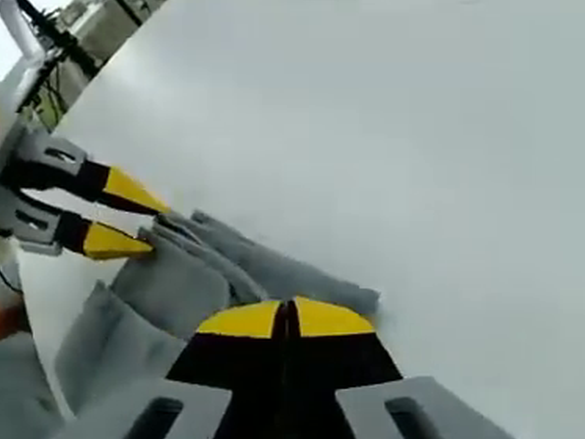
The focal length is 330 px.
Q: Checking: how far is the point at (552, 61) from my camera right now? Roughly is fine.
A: Roughly 7 in from the viewpoint.
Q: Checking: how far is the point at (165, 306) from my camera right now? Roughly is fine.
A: Roughly 8 in from the viewpoint.
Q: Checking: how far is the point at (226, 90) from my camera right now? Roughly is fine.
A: Roughly 13 in from the viewpoint.
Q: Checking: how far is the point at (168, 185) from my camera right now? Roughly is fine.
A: Roughly 12 in from the viewpoint.
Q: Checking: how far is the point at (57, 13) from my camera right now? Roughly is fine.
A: Roughly 80 in from the viewpoint.
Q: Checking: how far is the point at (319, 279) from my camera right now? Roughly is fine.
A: Roughly 8 in from the viewpoint.
